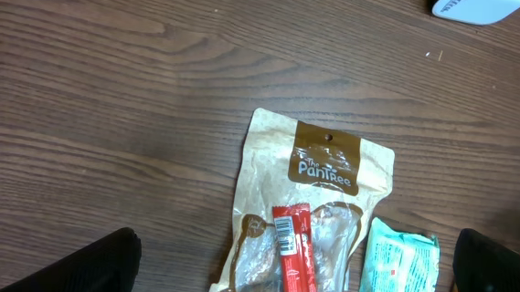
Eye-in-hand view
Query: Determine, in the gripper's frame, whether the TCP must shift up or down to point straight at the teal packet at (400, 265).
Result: down
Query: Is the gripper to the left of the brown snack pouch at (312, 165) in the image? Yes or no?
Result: yes
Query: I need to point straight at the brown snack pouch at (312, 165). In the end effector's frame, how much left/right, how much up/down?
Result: 1.7 centimeters to the right and 6.9 centimeters down
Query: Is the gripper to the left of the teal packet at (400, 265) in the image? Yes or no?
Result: yes
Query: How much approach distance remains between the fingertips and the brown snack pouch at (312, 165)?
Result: 16.4 centimeters
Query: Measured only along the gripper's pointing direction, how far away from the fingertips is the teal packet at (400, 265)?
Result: 13.4 centimeters
